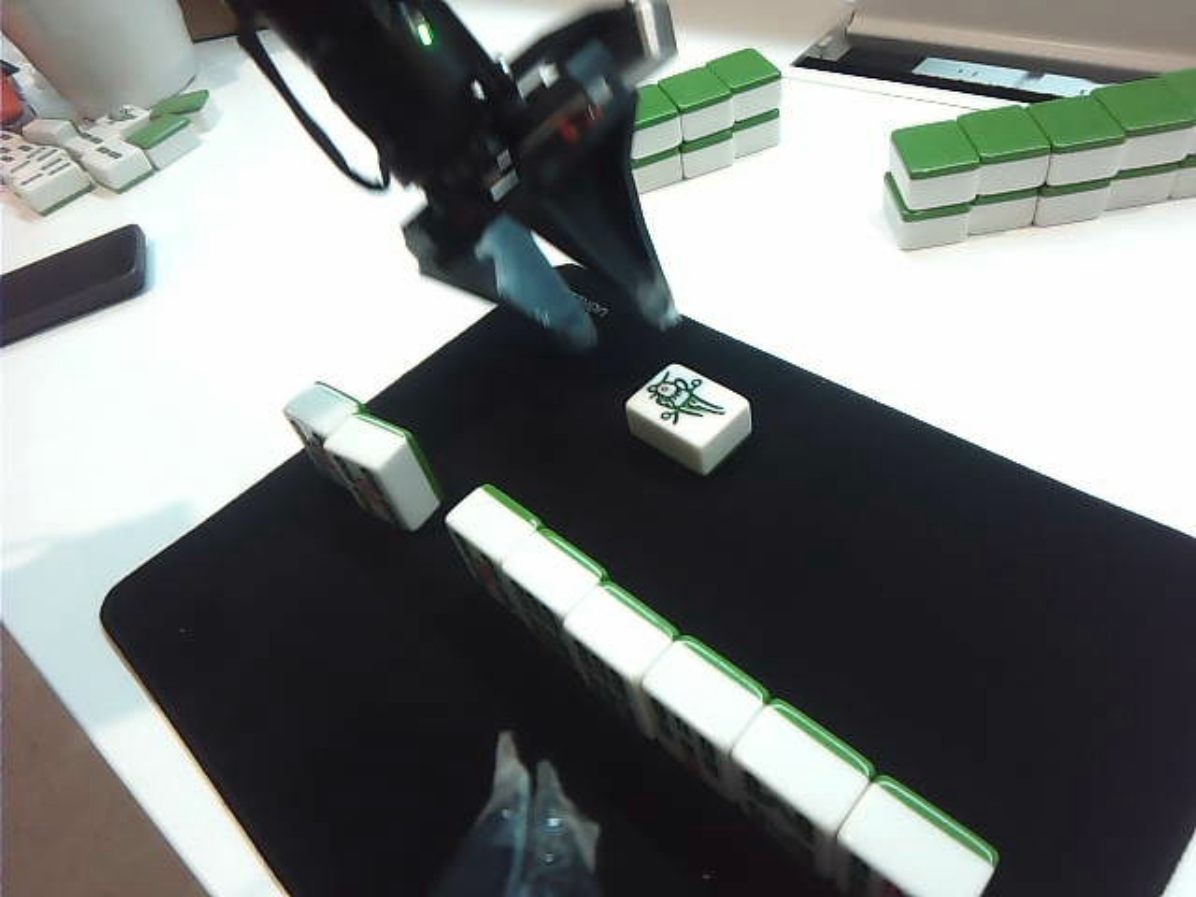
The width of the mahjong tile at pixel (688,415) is 4.8 cm.
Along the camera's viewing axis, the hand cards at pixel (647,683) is 24.8 cm out.
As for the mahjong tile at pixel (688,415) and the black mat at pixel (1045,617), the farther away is the mahjong tile.
